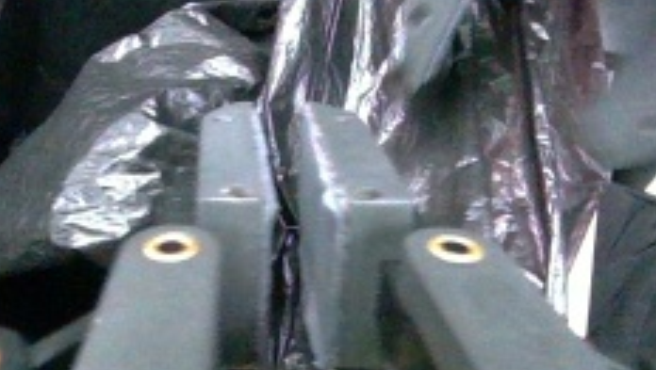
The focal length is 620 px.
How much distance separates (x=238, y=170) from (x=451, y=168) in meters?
0.070

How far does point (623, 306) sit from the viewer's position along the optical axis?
0.434 metres

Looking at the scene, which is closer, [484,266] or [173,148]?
[484,266]

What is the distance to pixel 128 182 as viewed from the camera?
0.431ft

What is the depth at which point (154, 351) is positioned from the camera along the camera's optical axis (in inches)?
2.43

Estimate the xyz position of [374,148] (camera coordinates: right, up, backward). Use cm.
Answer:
(0.8, 0.7, -11.1)

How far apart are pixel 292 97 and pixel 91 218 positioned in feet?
0.204

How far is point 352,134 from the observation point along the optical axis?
0.121 m

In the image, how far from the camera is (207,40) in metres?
0.173

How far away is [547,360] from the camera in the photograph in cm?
6.5

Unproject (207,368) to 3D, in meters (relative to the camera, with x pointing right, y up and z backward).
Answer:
(-0.012, -0.018, -0.060)

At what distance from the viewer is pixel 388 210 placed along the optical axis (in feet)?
0.296

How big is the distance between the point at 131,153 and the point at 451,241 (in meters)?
0.081

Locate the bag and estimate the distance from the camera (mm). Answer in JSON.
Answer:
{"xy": [123, 151], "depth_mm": 137}

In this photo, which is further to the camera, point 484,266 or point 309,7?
point 309,7

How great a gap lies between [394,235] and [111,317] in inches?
1.66

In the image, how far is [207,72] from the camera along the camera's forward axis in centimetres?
16.3
